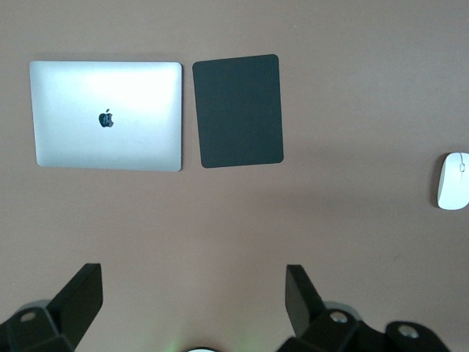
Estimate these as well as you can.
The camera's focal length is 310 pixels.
Question: Suppose the mouse stays put and the closed silver laptop is blown toward it. Would the closed silver laptop drift to the right in the photo?
Answer: Yes.

Question: Looking at this photo, which side of the mouse holds the closed silver laptop, right or left?
Answer: Left.

